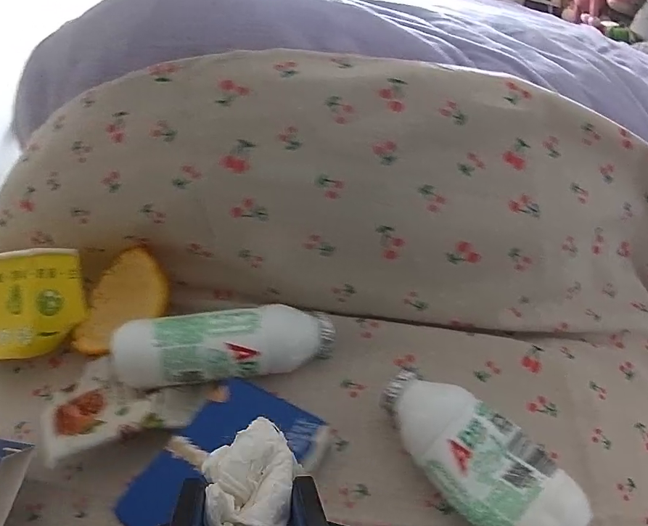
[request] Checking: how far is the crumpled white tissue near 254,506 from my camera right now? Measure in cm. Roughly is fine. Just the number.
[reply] 10
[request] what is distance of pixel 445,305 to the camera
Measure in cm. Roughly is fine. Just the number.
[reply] 25
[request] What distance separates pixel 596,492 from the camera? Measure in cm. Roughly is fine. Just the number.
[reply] 18
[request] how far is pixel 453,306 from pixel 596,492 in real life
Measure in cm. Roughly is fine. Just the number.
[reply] 13
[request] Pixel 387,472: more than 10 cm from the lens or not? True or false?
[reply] True.
